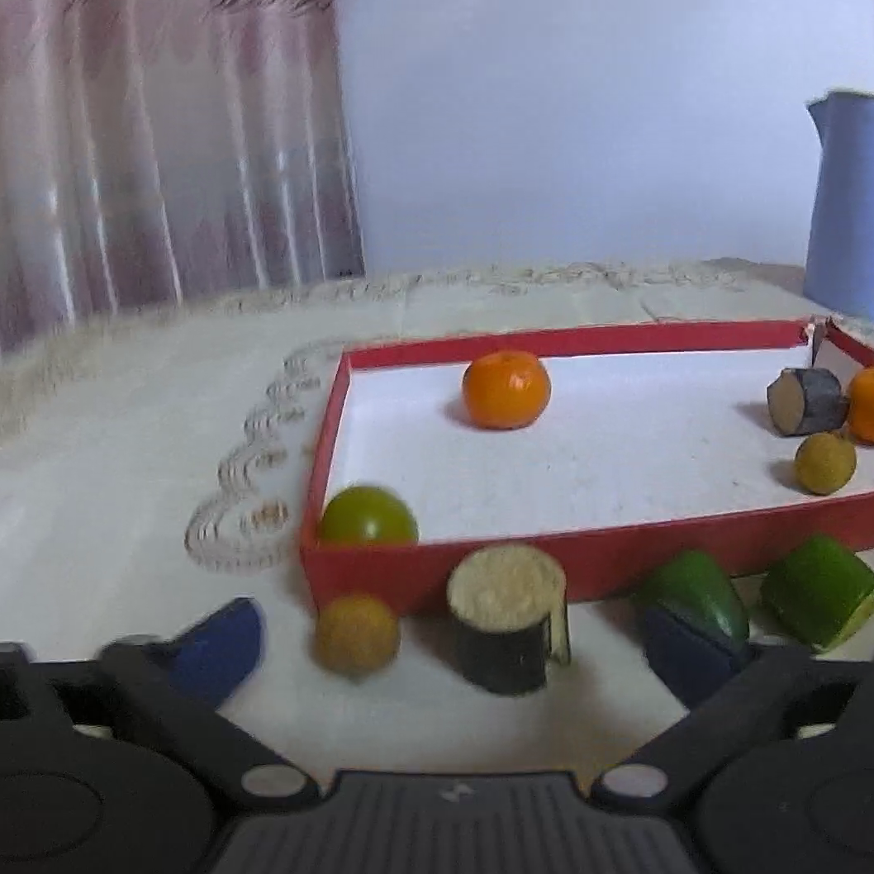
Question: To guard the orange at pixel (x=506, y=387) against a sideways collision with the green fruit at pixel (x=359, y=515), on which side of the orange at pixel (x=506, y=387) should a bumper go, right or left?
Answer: left

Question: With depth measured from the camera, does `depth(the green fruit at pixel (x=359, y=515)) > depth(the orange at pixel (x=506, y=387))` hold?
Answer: no

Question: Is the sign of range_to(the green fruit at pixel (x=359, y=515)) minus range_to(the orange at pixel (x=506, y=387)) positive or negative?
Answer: negative

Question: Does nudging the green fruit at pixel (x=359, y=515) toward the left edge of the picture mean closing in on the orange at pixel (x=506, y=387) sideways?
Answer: no

